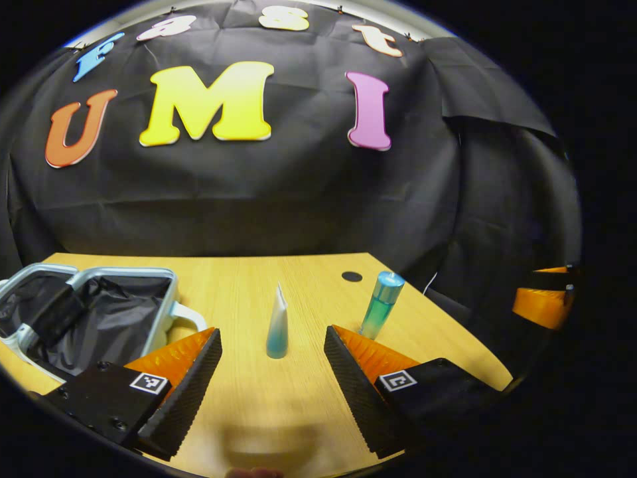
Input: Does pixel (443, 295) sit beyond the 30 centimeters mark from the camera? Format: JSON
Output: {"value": true}
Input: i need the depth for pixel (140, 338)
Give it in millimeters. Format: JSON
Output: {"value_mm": 189}
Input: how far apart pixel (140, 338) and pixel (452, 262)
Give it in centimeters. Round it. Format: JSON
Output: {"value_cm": 86}
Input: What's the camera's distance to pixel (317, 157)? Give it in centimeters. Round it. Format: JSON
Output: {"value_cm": 51}
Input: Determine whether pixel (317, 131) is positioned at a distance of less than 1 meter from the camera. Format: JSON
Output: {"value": true}
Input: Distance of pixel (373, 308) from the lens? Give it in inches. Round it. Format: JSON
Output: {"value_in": 10}
